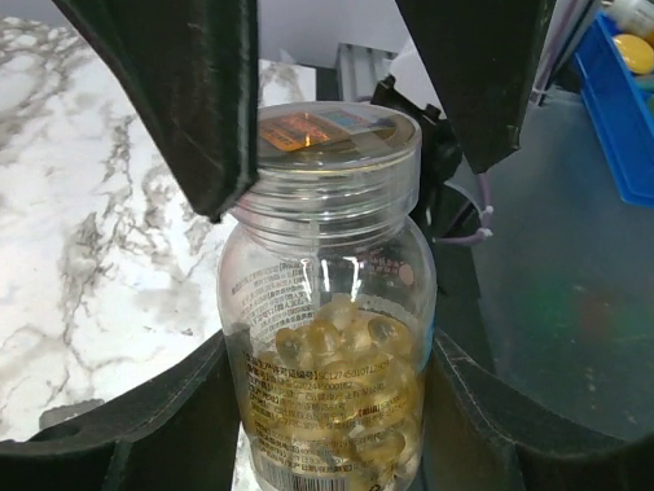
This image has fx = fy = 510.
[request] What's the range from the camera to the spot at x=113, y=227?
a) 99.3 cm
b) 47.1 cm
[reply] b
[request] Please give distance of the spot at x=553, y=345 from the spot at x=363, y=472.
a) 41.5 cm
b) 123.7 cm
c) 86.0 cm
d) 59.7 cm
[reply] a
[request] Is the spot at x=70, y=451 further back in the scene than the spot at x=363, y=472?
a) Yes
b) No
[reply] b
